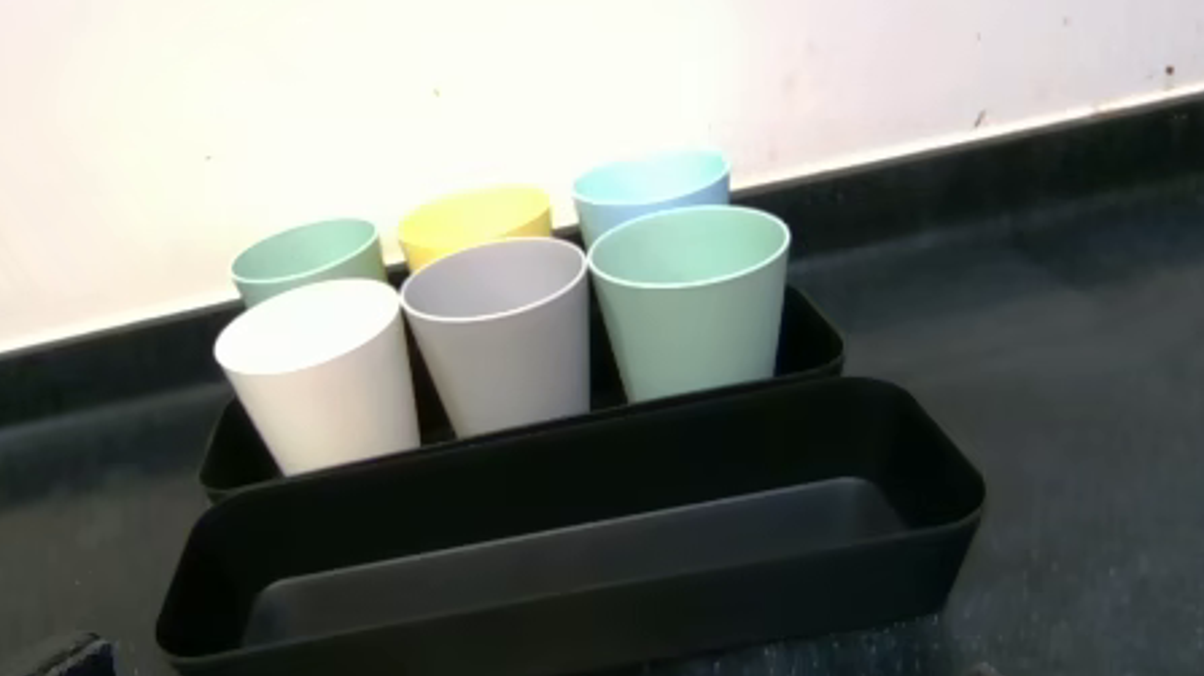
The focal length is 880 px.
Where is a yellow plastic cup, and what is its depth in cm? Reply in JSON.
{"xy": [480, 216], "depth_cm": 45.4}
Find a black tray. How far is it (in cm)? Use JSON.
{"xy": [731, 521], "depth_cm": 33.6}
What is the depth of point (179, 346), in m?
0.515
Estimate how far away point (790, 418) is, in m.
0.328
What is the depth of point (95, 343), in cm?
51.2
